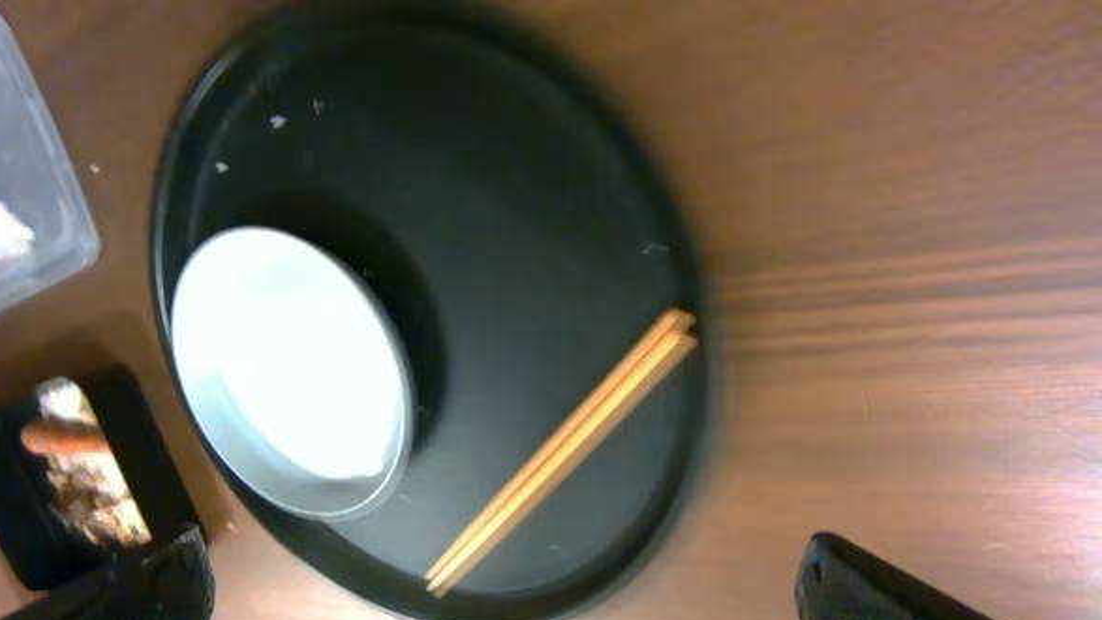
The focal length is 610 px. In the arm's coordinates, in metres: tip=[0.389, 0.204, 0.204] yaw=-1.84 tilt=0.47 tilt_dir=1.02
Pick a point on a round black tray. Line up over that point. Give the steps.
Round black tray: pixel (395, 132)
Going straight down, the gripper lands at: (701, 292)
Offset right in the picture ≈ -0.159 m
Offset up in the picture ≈ 0.068 m
Picture right, in the arm's axes = (cos(yaw), sin(yaw)) = (cos(-1.84), sin(-1.84)) = (-0.266, -0.964)
Picture up, in the arm's axes = (-sin(yaw), cos(yaw)) = (0.964, -0.266)
Move = offset right * picture right + offset up * picture up = -0.159 * (-0.266, -0.964) + 0.068 * (0.964, -0.266) = (0.108, 0.135) m
Goal = tip + move = (0.389, 0.204) + (0.108, 0.135) = (0.497, 0.339) m
Distance to move = sqrt(0.108^2 + 0.135^2) = 0.173 m
Lined up already (within 0.02 m)? 0.173 >= 0.02, so no
